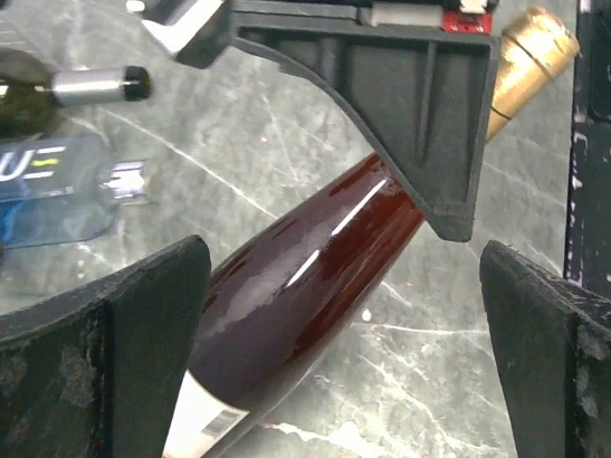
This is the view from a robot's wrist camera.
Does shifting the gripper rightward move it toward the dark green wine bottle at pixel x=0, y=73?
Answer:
no
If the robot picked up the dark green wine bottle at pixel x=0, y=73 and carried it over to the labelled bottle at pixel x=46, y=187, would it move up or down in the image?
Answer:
down
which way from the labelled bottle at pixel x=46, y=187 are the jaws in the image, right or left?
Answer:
right
